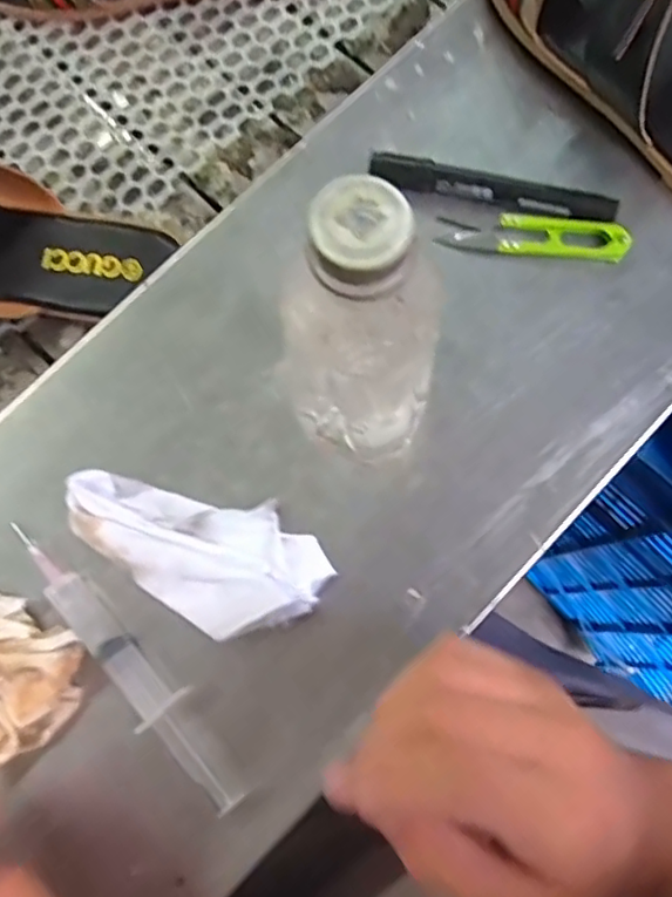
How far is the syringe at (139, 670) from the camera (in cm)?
33.2
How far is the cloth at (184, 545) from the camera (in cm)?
34.3
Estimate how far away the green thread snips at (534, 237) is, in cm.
38.1
